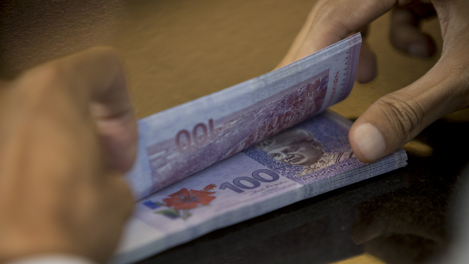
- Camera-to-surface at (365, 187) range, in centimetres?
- 24.9 cm.
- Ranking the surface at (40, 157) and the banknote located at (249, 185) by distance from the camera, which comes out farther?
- The banknote located at (249, 185).
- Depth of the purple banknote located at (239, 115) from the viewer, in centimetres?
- 25.8 cm.
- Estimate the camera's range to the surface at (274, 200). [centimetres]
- 23.5 cm.
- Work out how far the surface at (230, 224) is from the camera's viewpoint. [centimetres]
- 22.9 cm.
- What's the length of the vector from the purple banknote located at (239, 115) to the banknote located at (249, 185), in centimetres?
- 3.1 cm.
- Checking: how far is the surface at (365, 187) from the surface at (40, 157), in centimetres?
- 13.2 cm.
